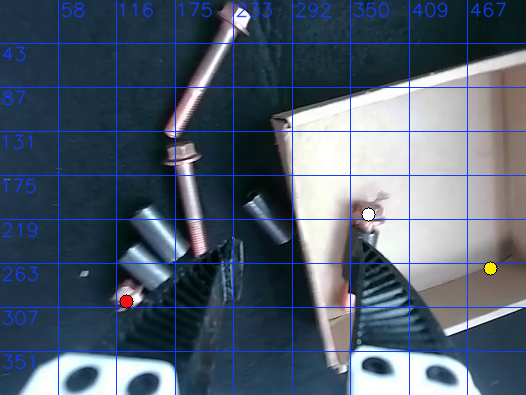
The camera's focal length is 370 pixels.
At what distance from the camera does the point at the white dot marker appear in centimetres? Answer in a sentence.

The estimated depth of the point at the white dot marker from the camera is 23.3 cm.

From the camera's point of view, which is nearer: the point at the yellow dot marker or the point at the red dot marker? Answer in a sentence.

Of the point at the yellow dot marker and the point at the red dot marker, the camera is closer to the point at the red dot marker.

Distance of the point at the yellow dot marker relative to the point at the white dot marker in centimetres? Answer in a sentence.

Going straight from the point at the white dot marker to the point at the yellow dot marker covers 11.1 cm.

